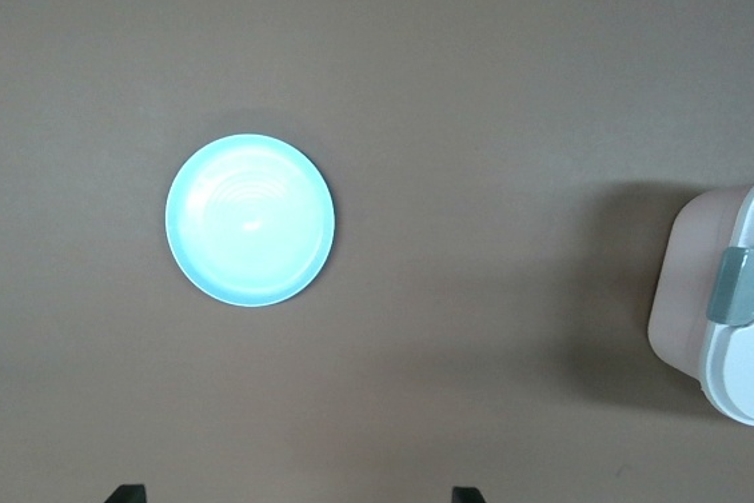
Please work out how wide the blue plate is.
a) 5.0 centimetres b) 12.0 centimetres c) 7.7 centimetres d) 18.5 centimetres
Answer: d)
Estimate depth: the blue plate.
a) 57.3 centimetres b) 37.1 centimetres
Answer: a)
